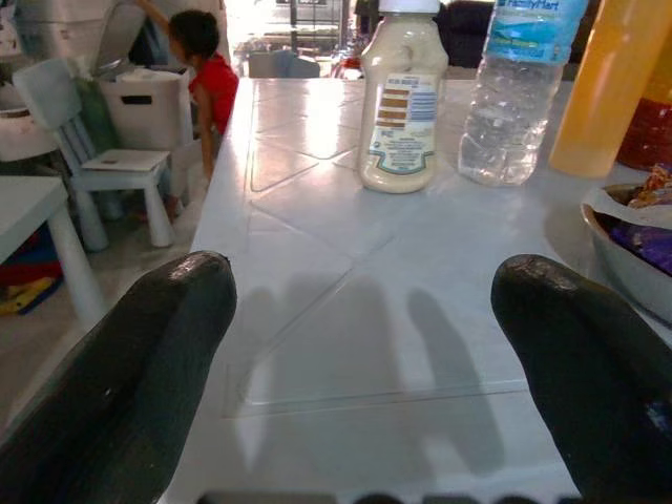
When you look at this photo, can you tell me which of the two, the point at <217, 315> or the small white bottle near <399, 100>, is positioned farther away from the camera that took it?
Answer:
The small white bottle near <399, 100>
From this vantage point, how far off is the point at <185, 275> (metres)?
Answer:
About 0.081 m
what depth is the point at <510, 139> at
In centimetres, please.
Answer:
About 33.0 cm
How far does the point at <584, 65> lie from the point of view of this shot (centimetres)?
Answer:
About 35.8 cm
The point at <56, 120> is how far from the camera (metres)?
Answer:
About 1.287 m
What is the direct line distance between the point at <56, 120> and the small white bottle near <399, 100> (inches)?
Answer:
About 54.4 in
